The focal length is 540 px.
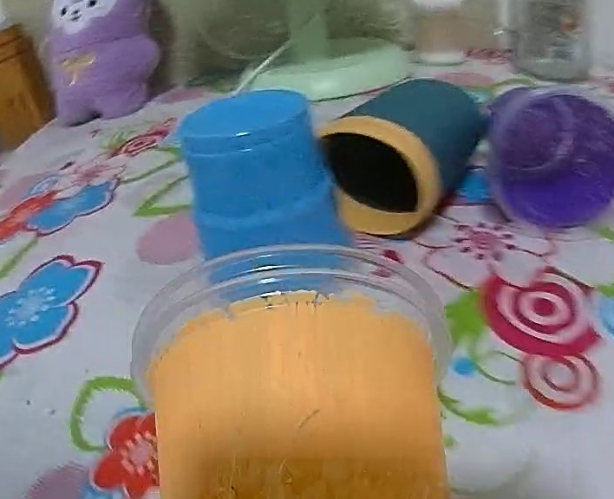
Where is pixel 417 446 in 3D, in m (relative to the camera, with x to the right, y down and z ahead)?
(0.020, 0.035, 0.089)

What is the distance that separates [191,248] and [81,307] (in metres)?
0.067

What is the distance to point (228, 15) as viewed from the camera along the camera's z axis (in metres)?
0.596

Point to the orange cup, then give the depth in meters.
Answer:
(297, 476), 0.080 meters

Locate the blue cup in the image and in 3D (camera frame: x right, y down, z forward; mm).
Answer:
(259,174), at (-18, -29, 202)

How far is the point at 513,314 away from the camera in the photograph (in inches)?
8.10

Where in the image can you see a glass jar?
[551, 0]

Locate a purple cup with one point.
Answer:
[558, 158]

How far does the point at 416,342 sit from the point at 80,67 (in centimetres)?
55.6

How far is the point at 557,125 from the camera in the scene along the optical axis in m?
0.249

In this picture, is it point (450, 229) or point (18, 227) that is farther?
point (18, 227)

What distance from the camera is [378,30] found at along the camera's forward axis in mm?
592

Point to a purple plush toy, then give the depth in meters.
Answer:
(100, 30), 0.520 meters

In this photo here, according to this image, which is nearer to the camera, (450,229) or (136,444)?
(136,444)

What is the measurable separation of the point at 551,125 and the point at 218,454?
0.235 m

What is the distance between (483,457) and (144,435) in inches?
4.78

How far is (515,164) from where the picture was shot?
0.813 ft

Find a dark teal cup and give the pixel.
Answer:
(408, 158)

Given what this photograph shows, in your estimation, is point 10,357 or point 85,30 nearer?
point 10,357

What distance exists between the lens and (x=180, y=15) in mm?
599

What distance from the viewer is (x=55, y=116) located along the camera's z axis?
2.161 ft

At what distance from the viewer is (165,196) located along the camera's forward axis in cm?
35.2

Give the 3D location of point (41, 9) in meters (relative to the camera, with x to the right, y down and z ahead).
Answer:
(-0.335, -0.339, 0.592)
